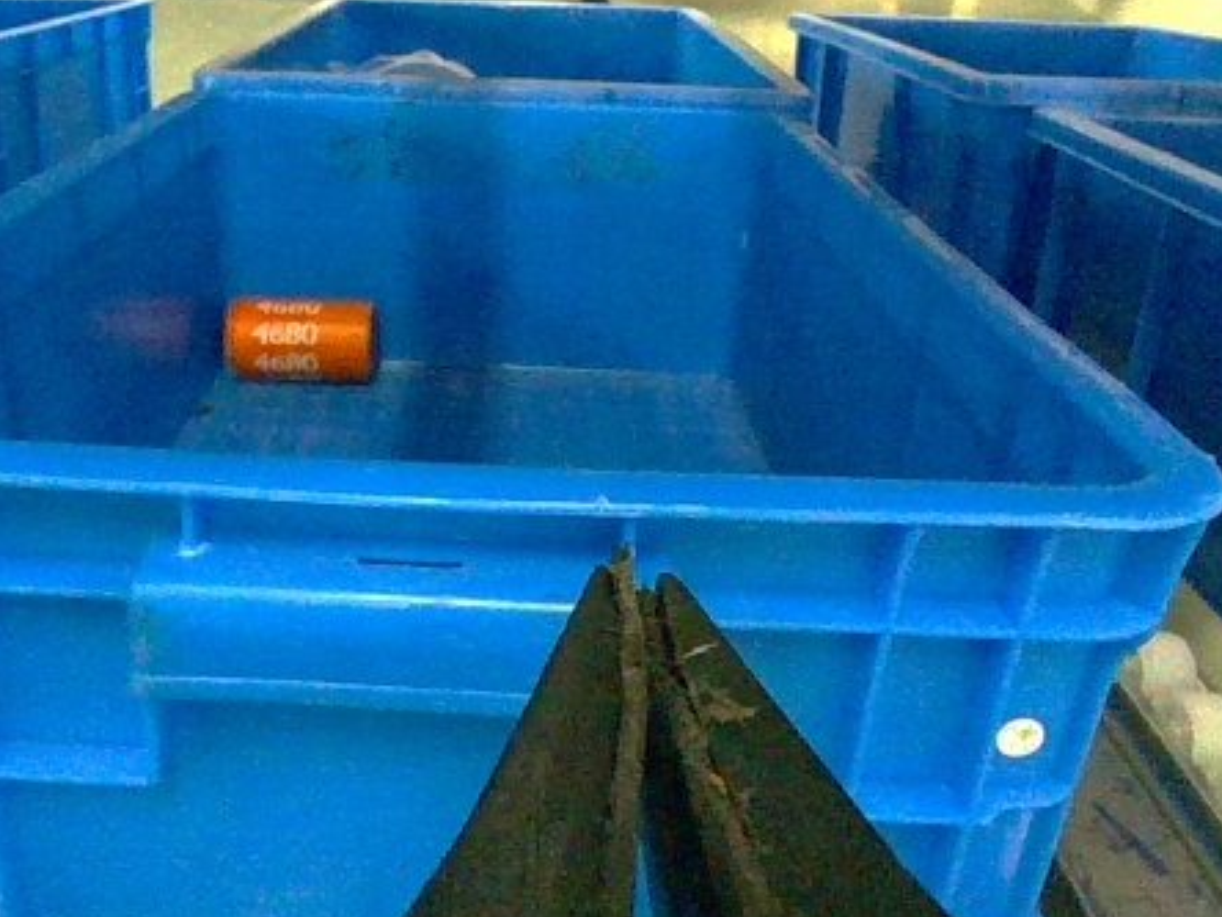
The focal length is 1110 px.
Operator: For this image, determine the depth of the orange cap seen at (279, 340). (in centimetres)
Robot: 58.9 centimetres
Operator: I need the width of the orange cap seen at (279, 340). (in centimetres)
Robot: 4.5 centimetres
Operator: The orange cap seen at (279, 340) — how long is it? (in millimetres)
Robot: 79 millimetres
